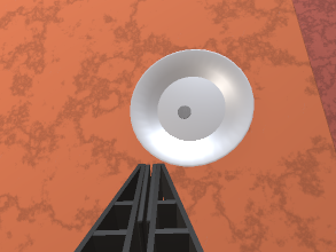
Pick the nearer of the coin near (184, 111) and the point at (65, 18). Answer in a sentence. It's the coin near (184, 111).
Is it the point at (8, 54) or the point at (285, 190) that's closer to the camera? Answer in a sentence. Pretty sure it's the point at (285, 190).
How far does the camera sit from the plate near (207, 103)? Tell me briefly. About 17.5 inches from the camera.
